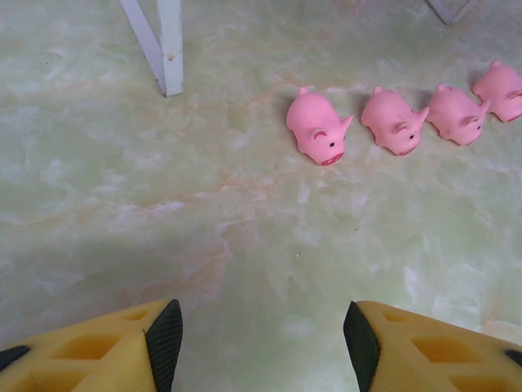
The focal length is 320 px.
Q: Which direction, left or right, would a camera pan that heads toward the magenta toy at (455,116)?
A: right
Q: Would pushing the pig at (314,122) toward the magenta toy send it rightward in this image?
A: yes
